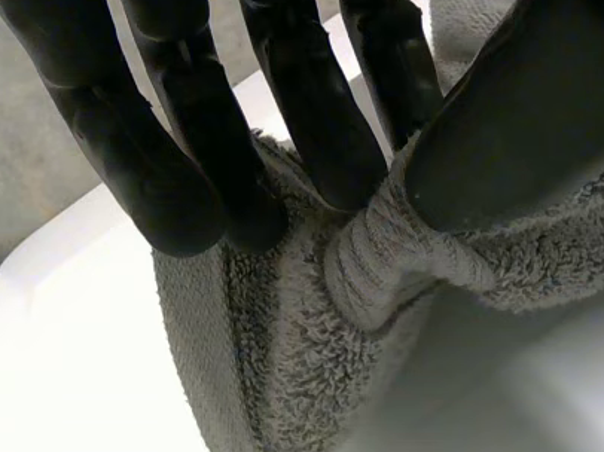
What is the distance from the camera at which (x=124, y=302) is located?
0.42m

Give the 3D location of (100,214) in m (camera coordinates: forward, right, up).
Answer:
(0.598, -0.199, 0.010)

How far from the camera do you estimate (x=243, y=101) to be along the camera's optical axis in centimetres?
62.4

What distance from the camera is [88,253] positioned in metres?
0.54

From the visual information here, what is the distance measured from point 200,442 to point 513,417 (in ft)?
0.49

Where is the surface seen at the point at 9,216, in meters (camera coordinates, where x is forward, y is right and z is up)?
(0.664, -0.318, 0.010)

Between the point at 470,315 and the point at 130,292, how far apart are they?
0.920ft

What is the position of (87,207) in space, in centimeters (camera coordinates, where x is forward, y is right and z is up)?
(63.9, -22.6, 1.9)

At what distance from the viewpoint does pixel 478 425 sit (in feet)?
0.63

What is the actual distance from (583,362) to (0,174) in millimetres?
626

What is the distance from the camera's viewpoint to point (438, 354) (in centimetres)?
22.3

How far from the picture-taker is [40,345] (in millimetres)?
447

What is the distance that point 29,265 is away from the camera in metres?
0.60

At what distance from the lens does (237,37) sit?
0.66 meters

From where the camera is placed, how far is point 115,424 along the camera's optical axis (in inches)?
12.57

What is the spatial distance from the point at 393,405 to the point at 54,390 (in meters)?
0.26
